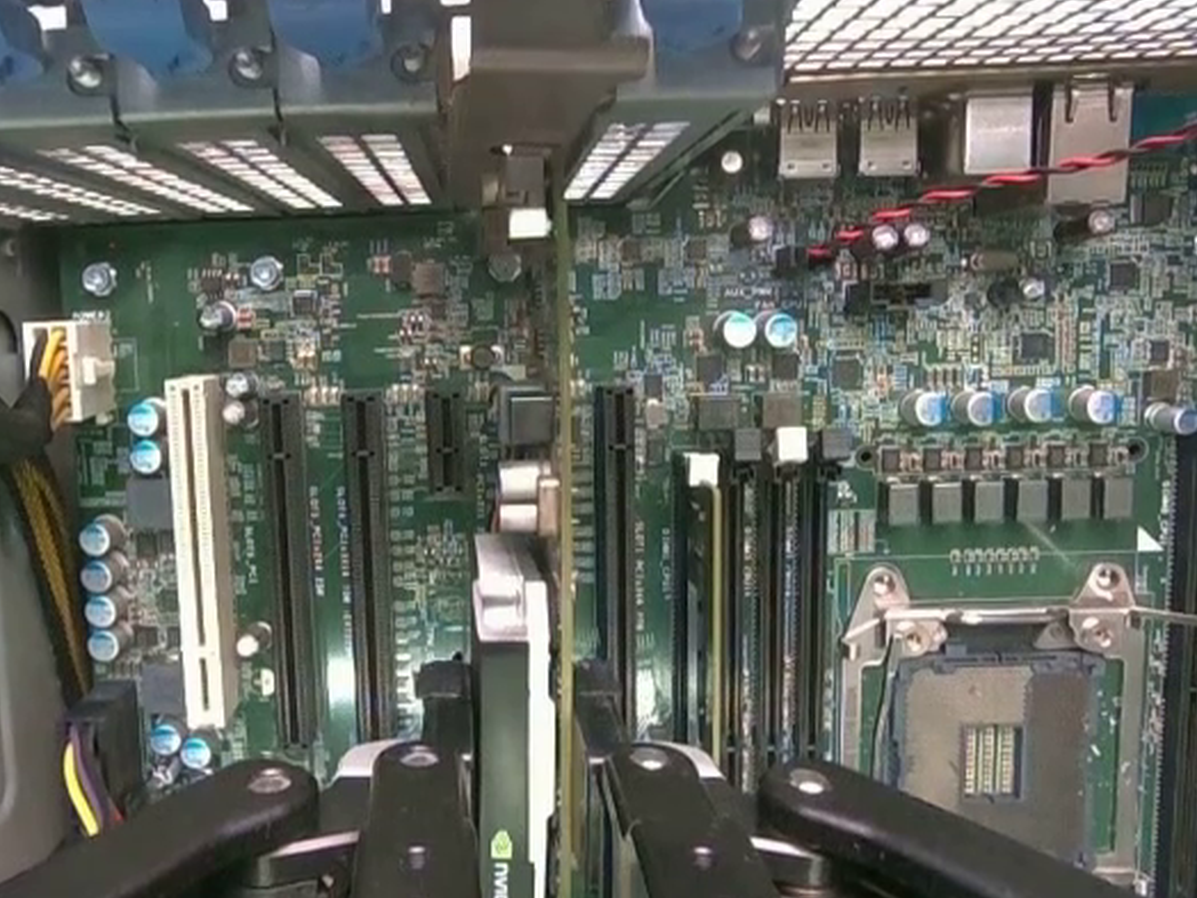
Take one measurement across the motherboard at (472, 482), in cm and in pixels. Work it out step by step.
Actual span: about 27.7 cm
Edge pixels: (78, 461), (1175, 522)
Span in pixels = sqrt((1175 - 78)^2 + (522 - 461)^2) = 1099 px
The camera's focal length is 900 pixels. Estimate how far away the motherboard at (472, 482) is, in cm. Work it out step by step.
Distance = focal length * actual span / span in pixels = 900 * 27.7 / 1099 = 22.7 cm
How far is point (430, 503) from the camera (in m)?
0.227
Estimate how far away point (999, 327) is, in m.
0.219
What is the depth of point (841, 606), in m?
0.226
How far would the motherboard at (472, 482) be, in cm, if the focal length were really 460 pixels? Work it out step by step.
Distance = focal length * actual span / span in pixels = 460 * 27.7 / 1099 = 11.6 cm
